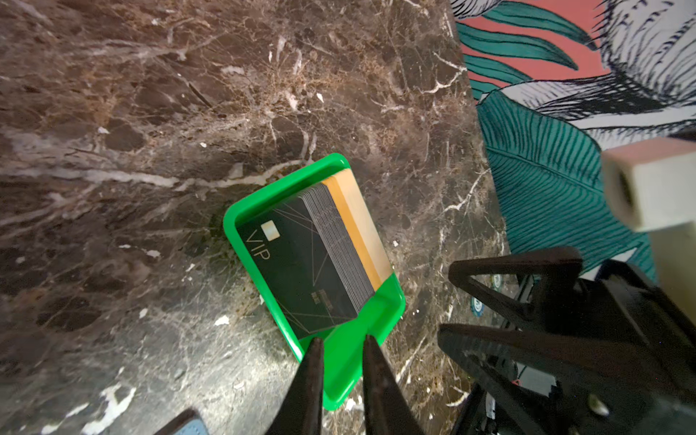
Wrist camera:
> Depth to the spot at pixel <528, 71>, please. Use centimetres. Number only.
44.5
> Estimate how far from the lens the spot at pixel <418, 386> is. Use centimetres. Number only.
26.5
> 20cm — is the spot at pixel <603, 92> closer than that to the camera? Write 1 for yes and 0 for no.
0
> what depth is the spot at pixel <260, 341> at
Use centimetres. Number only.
16.6
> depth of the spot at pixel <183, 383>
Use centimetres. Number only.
13.7
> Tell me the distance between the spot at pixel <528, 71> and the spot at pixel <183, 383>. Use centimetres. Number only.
62.5
